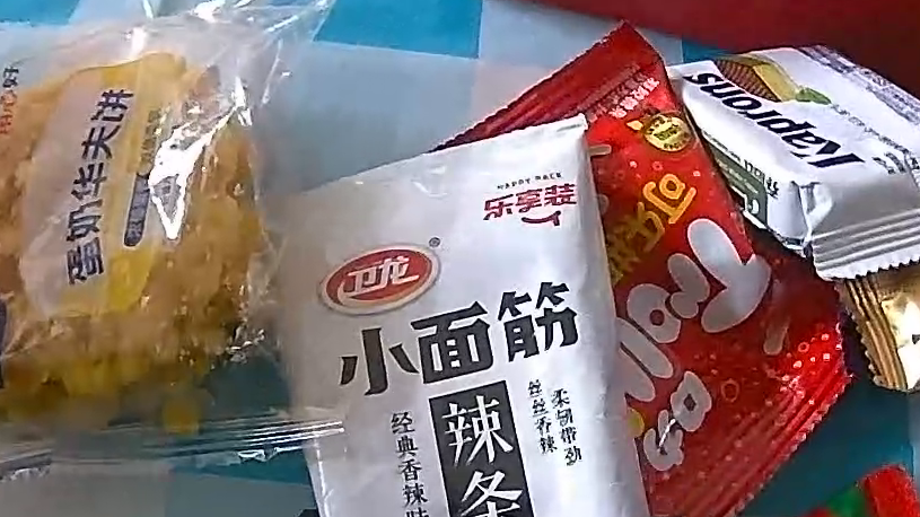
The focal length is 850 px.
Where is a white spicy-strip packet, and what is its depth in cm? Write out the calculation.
Position in the image: (447, 299)
Endpoints: (315, 491), (627, 437)
Span in pixels = sqrt((627 - 315)**2 + (491 - 437)**2) = 317 px
True span ~ 5.5 cm
Distance = focal length * true span / span in pixels = 850 * 5.5 / 317 = 14.7 cm
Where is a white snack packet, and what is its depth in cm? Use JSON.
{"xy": [861, 177], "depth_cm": 15.4}
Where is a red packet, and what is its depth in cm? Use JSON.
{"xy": [729, 330], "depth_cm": 17.8}
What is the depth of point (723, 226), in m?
0.169
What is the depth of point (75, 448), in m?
0.155
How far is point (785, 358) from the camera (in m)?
0.180
